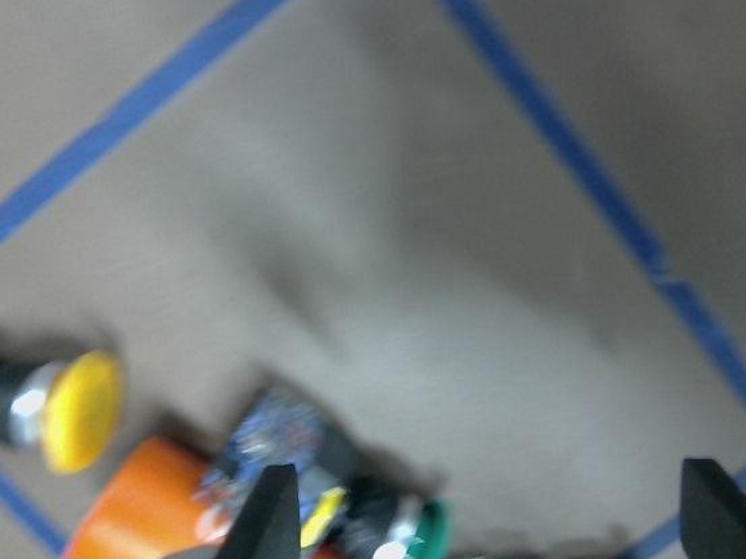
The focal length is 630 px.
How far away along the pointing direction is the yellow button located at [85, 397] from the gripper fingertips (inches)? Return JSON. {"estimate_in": 1.6}
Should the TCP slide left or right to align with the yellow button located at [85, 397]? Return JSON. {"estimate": "left"}
